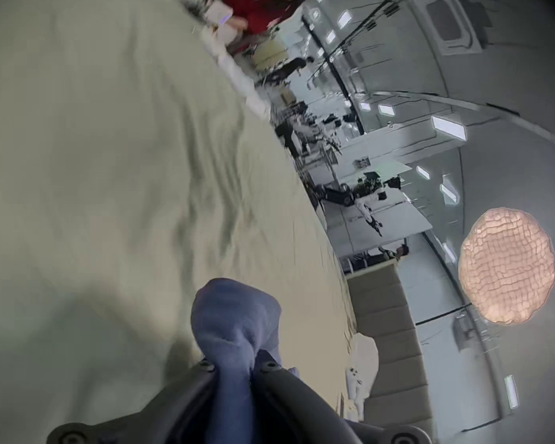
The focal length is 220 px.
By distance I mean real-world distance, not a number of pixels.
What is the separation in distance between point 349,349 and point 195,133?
3.129 ft

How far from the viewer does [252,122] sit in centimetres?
65.3

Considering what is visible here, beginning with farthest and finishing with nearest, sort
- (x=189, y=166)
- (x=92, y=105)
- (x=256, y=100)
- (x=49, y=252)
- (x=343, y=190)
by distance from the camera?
1. (x=343, y=190)
2. (x=256, y=100)
3. (x=189, y=166)
4. (x=92, y=105)
5. (x=49, y=252)

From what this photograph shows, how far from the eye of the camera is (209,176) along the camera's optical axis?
0.28 m

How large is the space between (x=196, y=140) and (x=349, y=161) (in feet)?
20.14

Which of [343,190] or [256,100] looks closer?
[256,100]

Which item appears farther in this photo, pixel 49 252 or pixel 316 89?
pixel 316 89

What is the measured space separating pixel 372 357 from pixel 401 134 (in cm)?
635.0

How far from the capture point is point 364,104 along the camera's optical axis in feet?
21.59

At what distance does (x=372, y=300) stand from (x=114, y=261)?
1384 mm

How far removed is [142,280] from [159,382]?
0.08 meters

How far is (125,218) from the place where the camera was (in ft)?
0.47

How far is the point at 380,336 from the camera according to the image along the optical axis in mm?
1027

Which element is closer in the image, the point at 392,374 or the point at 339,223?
the point at 392,374

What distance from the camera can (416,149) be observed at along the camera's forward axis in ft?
18.23

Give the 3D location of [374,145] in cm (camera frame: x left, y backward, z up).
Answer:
(-267.9, -567.4, 213.9)

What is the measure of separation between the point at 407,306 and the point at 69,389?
1.40 m

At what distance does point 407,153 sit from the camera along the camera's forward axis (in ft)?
18.52

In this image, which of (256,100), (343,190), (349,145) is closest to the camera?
(256,100)

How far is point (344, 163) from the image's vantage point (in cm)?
588.4

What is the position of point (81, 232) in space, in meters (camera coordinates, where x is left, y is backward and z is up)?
(0.122, -0.104, -0.002)

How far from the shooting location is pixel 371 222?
112.36 inches

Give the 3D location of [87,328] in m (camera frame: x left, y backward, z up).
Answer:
(0.107, -0.085, -0.058)
